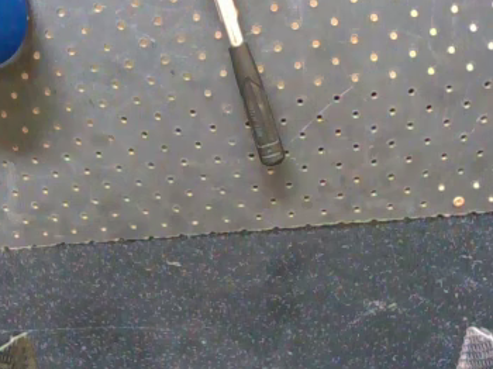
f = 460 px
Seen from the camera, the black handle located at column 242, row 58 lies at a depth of 0.31 m.
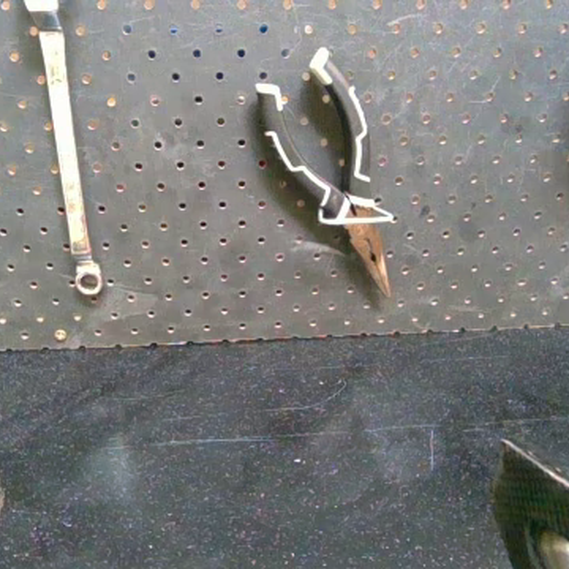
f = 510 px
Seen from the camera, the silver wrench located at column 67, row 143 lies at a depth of 0.31 m.
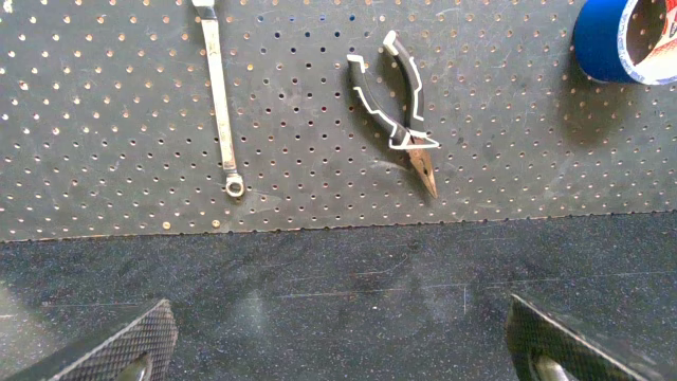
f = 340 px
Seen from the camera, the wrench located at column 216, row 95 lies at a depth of 0.31 m.
